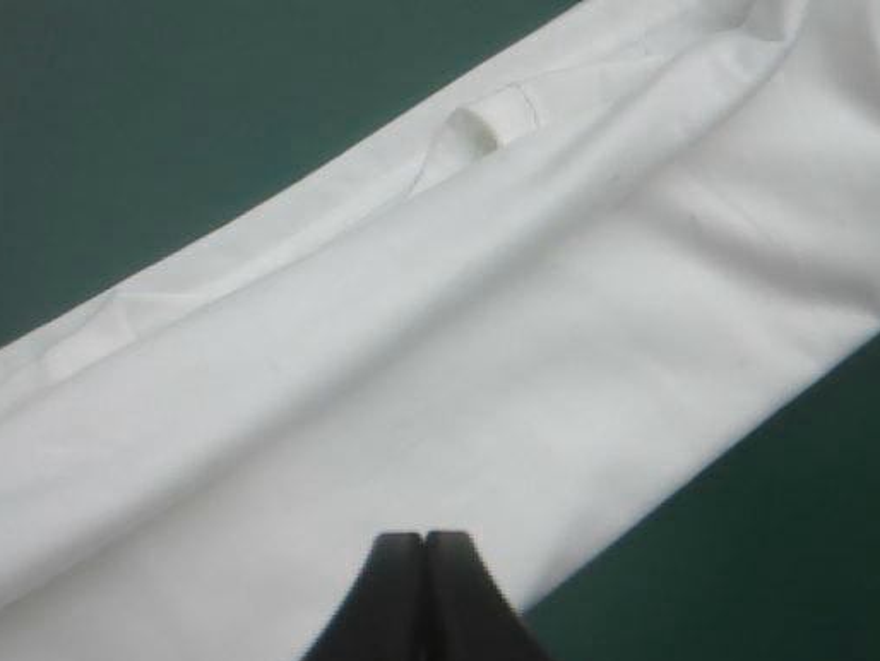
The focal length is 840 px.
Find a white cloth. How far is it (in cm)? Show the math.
Location: (499, 326)
Edges: (284, 193), (526, 603)
Span in pixels = √((526 − 284)² + (603 − 193)²) = 476 px
Real span ≈ 15.4 cm
Distance from the camera = focal length × real span ÷ span in pixels = 840 × 15.4 ÷ 476 = 27.2 cm
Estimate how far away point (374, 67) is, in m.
0.305
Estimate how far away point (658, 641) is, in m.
0.286
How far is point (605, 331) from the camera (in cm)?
30.3
